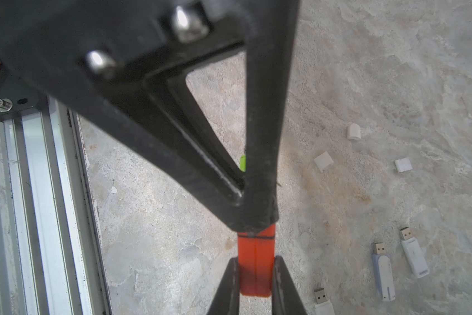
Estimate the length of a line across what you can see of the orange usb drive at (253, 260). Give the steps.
True size ~ 1.6 cm
Edges: (238, 260), (274, 261)
Apparent size = sqrt((274 - 238)**2 + (261 - 260)**2) = 36 px
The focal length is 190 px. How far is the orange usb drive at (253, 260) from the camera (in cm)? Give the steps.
Distance from the camera = focal length * true size / apparent size = 190 * 1.6 / 36 = 8.4 cm
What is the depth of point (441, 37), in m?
0.313
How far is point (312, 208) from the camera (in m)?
0.239
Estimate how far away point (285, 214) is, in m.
0.234
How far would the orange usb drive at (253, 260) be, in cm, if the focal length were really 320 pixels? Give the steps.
Distance from the camera = focal length * true size / apparent size = 320 * 1.6 / 36 = 14.2 cm
